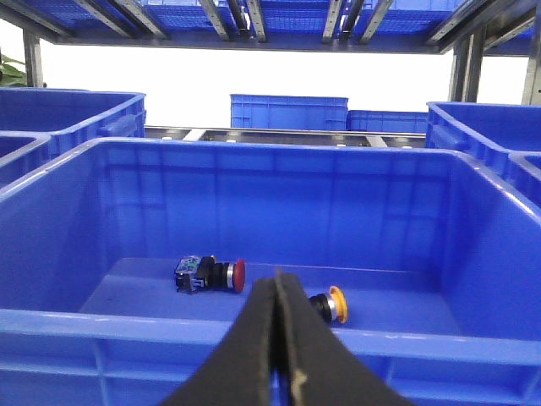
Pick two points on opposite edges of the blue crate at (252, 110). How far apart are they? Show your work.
Actual span ~ 42.3 cm
Edge pixels: (231, 110), (347, 114)
Span in the image = sqrt((347 - 231)**2 + (114 - 110)**2) = 116 px
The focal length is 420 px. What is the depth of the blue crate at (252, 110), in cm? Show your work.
Depth = focal length * actual span / span in the image = 420 * 42.3 / 116 = 153.2 cm
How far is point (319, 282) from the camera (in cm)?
50.2
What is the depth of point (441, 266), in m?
0.491
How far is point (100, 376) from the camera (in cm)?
20.5
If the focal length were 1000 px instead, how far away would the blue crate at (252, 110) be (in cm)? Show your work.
Depth = focal length * actual span / span in the image = 1000 * 42.3 / 116 = 364.7 cm
